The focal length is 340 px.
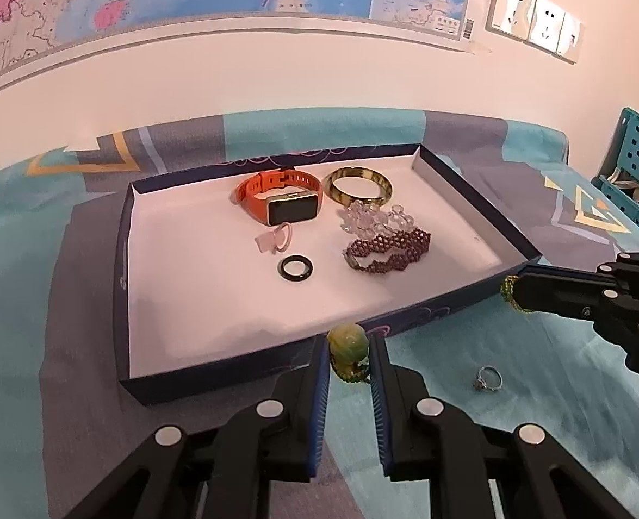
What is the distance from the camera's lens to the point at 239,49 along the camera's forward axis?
0.29 meters

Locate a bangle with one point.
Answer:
(360, 186)

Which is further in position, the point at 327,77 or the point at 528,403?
the point at 327,77

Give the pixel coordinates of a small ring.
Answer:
(488, 379)

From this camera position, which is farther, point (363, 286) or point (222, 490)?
point (363, 286)

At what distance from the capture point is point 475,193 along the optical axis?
11.18 inches

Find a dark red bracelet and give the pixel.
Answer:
[390,249]

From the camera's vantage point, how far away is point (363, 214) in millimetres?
270

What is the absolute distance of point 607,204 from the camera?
1.233ft

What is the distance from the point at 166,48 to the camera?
0.26 m

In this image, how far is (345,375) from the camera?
0.12 meters

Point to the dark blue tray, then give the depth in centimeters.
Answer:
[124, 289], 18.2 centimeters

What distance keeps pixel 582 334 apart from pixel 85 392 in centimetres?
35.8

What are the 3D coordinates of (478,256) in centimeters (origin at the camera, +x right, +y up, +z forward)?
(13.6, 0.3, 26.4)

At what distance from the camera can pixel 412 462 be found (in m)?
0.06

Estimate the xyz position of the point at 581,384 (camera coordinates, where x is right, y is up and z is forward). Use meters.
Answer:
(0.187, -0.092, 0.174)

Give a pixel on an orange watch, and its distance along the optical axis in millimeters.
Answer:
(284,200), 253 millimeters

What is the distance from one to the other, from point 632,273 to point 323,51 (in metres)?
0.35

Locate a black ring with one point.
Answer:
(296,269)

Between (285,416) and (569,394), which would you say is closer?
(285,416)

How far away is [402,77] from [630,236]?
0.39m

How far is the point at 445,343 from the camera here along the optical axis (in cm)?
20.1

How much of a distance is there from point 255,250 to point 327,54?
0.24 meters
